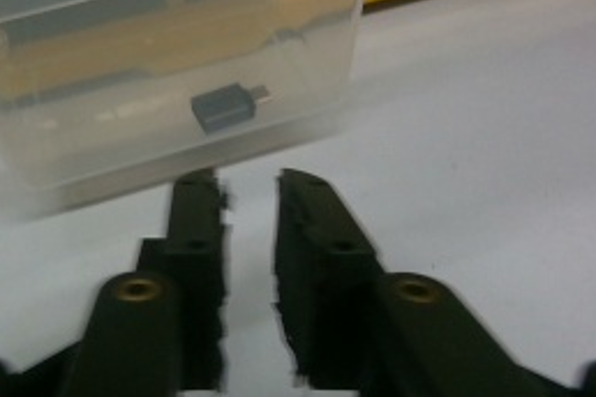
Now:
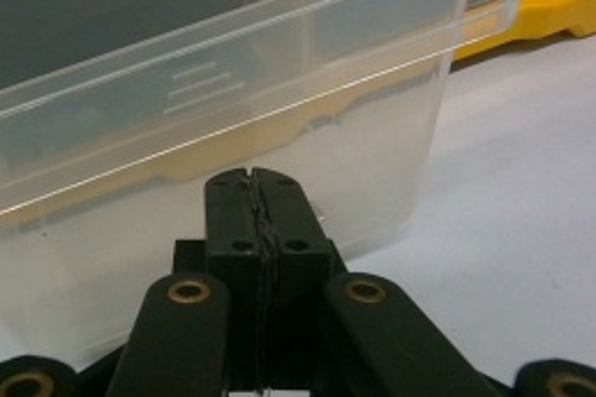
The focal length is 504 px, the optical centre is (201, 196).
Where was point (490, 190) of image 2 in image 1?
[419, 98]
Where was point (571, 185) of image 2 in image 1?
[486, 98]
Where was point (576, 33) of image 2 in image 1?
out of view
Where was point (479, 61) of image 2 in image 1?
out of view
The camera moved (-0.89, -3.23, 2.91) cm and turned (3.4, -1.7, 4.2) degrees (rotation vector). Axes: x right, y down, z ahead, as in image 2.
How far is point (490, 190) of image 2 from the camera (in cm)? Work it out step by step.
In image 1: (419, 98)
Lens distortion: small
Corrected for the turn = (419, 98) rotated by (-3.4, 1.7, -4.2) degrees = (428, 111)
Disparity in y = 111 - 190 = -79 px
Pixels from centre = 111 - 196 = -85 px
Depth = (focal length * move down - pixels from centre * move ahead) / disparity = (504 * (-3.23) - (-85) * 2.91) / (-79) = (-1627.92 - (-247.35)) / (-79) = -1380.57 / (-79) = 17.5 cm
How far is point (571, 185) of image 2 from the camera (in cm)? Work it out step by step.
In image 1: (486, 98)
Lens distortion: small
Corrected for the turn = (486, 98) rotated by (-3.4, 1.7, -4.2) degrees = (496, 106)
Disparity in y = 106 - 185 = -79 px
Pixels from centre = 106 - 196 = -90 px
Depth = (focal length * move down - pixels from centre * move ahead) / disparity = (504 * (-3.23) - (-90) * 2.91) / (-79) = (-1627.92 - (-261.9)) / (-79) = -1366.02 / (-79) = 17.3 cm
